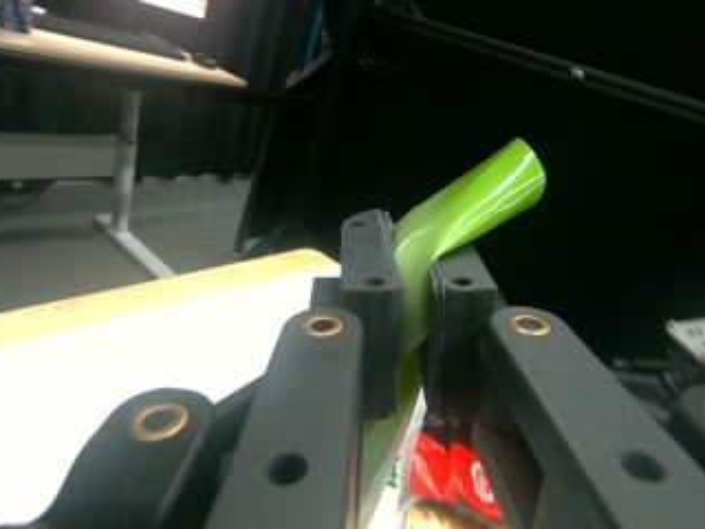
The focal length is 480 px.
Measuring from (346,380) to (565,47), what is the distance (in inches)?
47.63

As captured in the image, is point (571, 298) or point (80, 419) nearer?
point (80, 419)

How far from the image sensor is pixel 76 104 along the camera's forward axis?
1842 millimetres

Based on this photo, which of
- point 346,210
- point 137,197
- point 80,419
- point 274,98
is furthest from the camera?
point 137,197

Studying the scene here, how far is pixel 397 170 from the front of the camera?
139.6 cm

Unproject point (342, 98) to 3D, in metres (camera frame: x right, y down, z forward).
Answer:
(-0.028, -0.491, 1.411)

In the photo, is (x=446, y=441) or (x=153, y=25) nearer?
(x=446, y=441)

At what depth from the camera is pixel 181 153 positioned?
91.65 inches

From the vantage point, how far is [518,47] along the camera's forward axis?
1.075 metres

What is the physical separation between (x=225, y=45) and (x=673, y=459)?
90.35 inches

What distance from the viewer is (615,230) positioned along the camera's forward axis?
3.343 ft

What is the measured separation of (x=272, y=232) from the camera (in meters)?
1.747

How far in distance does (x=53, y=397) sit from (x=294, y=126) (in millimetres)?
1297

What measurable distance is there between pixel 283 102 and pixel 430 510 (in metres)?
1.261

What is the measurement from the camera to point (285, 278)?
641 millimetres

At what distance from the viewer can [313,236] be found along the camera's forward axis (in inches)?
64.95

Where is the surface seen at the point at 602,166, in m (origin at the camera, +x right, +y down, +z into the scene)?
(0.545, -0.214, 1.023)
